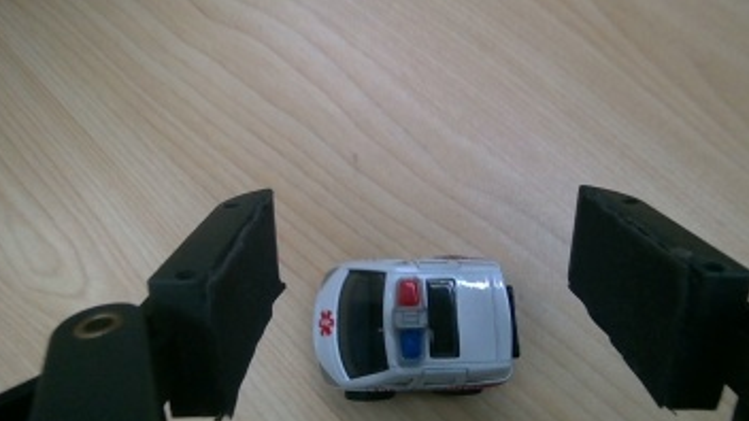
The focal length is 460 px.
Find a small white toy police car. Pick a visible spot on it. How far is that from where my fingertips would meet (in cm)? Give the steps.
Where the fingertips would meet: pixel (423, 212), depth ≈ 11.2 cm
Small white toy police car: pixel (413, 320), depth ≈ 12.7 cm
Forward = object depth - fingertip depth = 12.7 - 11.2 = 1.5 cm
Right of the fingertips ≈ -0.1 cm
Down from the fingertips ≈ 3.0 cm
Total distance = √(forward² + right² + down²) = √(1.5² + (-0.1)² + 3.0²) = 3.4 cm
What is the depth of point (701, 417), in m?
0.154
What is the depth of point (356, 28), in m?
0.203
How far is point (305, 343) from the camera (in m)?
0.161
